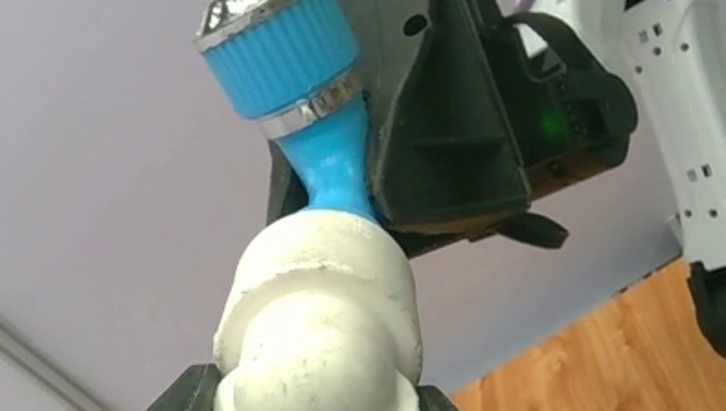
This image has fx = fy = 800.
Looking from the camera, how much further away is pixel (612, 55) than pixel (271, 410)?

0.347 metres

Distance of pixel (261, 265) from the lens?

0.142 metres

how far away is pixel (306, 373) from the camera in this shot

0.115 metres

dist pixel (271, 410) to pixel (41, 259)?

0.920 metres

What is the depth value of pixel (715, 39)?

0.570 metres

